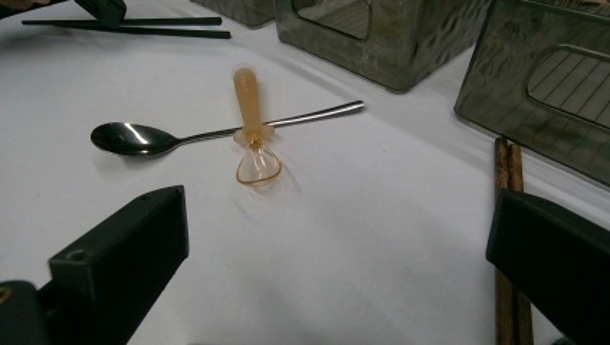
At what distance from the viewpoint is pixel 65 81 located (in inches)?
11.62

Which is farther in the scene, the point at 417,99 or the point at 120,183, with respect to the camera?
the point at 417,99

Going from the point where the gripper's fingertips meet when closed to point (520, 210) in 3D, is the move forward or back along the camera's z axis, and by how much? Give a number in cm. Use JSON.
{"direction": "back", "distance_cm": 3.5}

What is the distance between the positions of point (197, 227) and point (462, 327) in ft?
0.443

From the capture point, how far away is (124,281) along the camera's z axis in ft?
0.204

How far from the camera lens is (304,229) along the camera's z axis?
16.6 cm

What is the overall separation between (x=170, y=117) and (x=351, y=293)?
188 millimetres

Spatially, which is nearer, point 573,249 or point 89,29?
point 573,249

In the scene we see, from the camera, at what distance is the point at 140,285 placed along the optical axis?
67mm

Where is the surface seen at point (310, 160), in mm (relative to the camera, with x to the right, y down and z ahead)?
(3, -8, 199)

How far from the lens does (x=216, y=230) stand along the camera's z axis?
16.9cm

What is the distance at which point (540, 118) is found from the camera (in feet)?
0.560

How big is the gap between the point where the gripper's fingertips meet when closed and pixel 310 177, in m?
0.077

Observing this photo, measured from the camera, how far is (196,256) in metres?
0.160

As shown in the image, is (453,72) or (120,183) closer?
(120,183)

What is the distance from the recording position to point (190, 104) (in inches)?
9.87

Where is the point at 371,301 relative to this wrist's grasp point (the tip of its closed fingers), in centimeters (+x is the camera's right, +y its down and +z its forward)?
(2.1, 5.0, 2.6)

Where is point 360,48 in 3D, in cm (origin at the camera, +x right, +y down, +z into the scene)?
(4.2, -9.4, 23.5)

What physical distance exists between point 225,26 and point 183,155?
0.203 meters

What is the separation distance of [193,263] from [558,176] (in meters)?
0.204

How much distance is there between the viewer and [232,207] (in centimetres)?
17.8

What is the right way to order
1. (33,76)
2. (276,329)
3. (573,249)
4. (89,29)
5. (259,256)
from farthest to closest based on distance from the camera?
(89,29) > (33,76) > (259,256) > (276,329) > (573,249)

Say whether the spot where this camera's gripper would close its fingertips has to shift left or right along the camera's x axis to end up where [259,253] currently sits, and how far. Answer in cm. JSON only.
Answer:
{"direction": "left", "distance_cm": 3.2}

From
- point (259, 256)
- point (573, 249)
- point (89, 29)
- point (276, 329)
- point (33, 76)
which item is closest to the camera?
point (573, 249)

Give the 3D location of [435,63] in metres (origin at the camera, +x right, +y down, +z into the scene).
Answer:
(0.102, -0.085, 0.244)

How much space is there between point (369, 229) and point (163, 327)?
10.6 centimetres

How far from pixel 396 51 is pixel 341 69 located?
0.196 feet
